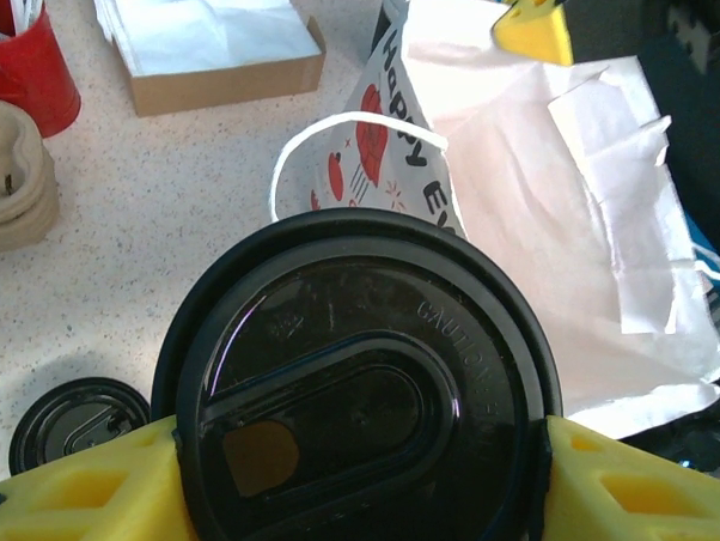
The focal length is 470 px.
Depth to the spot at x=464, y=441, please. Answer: 9.2 cm
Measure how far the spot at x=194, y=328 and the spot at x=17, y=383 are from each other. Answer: 37.1 cm
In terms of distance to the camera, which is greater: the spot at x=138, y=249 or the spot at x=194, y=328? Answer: the spot at x=138, y=249
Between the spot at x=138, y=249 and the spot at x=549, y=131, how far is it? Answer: 36.2 cm
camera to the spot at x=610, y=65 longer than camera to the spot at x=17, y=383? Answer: no
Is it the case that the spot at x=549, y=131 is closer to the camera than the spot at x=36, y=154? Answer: yes
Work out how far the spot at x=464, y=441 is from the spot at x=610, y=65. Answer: 25.2 cm
